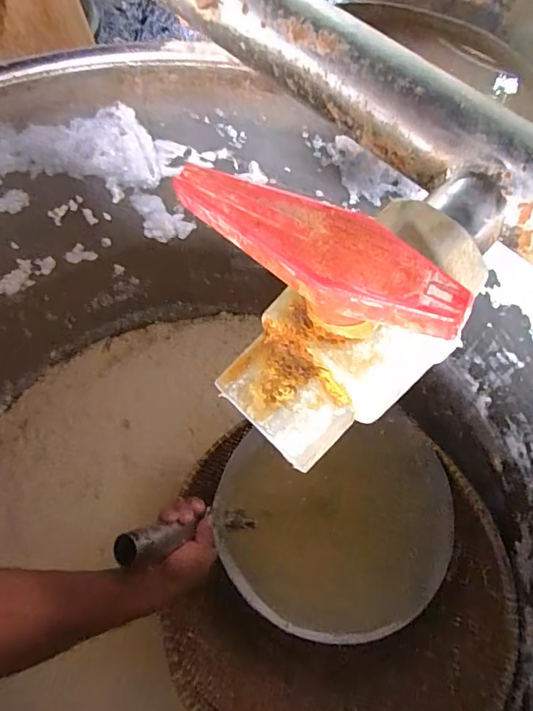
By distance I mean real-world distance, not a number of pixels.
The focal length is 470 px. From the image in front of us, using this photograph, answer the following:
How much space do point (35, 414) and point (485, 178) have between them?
711 millimetres

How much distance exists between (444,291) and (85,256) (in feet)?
1.826

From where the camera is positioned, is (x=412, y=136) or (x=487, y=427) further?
(x=487, y=427)

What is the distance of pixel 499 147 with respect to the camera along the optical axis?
27.0 cm

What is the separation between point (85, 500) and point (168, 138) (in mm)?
524

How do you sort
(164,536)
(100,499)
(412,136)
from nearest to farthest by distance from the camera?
1. (412,136)
2. (164,536)
3. (100,499)

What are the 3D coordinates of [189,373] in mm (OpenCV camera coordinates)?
(-127, 30, 767)

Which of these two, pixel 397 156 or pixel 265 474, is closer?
pixel 397 156

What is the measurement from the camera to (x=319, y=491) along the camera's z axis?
2.121 ft

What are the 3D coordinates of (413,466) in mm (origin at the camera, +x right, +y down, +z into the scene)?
(194, 146, 615)

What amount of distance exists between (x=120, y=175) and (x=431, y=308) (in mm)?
462

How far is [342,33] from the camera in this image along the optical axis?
30.9cm

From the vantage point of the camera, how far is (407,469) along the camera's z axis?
2.025 ft

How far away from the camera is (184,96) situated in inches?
17.64

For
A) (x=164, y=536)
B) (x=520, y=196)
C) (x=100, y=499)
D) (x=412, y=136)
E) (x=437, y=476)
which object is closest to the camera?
(x=520, y=196)

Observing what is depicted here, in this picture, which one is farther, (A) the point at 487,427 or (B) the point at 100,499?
(B) the point at 100,499

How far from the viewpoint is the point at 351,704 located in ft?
1.836

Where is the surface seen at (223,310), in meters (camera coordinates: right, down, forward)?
(-0.077, -0.080, 0.830)

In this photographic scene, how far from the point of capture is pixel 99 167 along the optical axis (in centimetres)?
51.4

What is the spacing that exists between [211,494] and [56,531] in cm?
24.8

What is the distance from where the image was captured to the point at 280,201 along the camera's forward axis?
203 millimetres

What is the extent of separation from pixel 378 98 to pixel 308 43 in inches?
2.52

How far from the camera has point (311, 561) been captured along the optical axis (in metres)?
0.632
